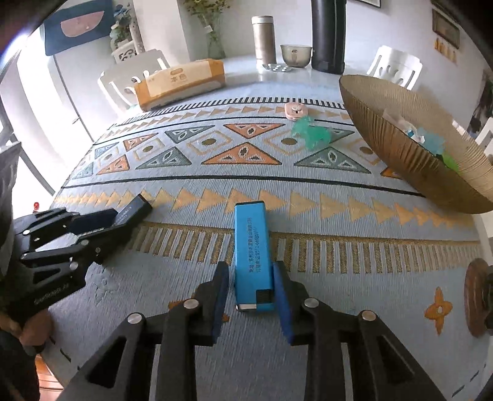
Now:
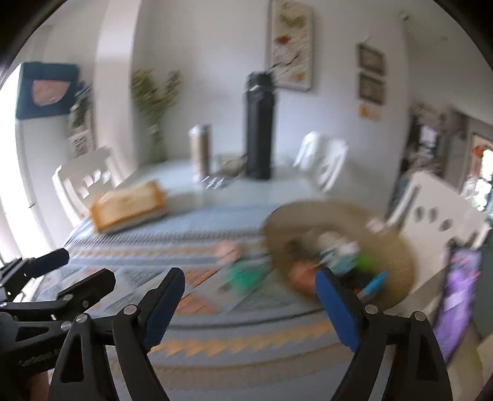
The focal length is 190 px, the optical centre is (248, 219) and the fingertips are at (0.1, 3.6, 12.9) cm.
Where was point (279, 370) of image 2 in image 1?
[357, 251]
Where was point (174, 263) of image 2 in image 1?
[229, 119]
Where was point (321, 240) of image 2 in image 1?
[401, 124]
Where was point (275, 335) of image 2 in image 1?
[349, 202]
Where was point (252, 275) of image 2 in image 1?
[322, 134]
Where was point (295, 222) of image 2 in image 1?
[372, 101]
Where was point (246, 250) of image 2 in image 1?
[315, 114]
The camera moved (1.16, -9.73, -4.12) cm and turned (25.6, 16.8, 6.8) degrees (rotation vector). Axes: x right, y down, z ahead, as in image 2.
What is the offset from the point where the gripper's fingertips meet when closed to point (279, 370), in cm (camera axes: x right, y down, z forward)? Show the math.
In image 1: (357, 251)
Lens distortion: too large to triangulate
Depth ≈ 16.5 cm
Right of the camera ≈ 3.6 cm
Down from the camera ≈ 17.3 cm
Offset = (right, down, depth) − fingertips = (3.6, 17.3, 16.5) − (0.1, 3.6, 12.9) = (3.5, 13.7, 3.6) cm
Would closing now pinch that exact spot? no
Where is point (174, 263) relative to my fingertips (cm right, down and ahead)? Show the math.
In image 1: (229, 119)
Lens distortion: too large to triangulate
Depth ≈ 31.1 cm
Right of the camera ≈ -13.0 cm
Down from the camera ≈ 7.9 cm
Offset = (right, down, depth) − fingertips = (-13.0, 7.9, 31.1) − (0.1, 3.6, 12.9) = (-13.1, 4.3, 18.2) cm
Would closing now pinch that exact spot? no
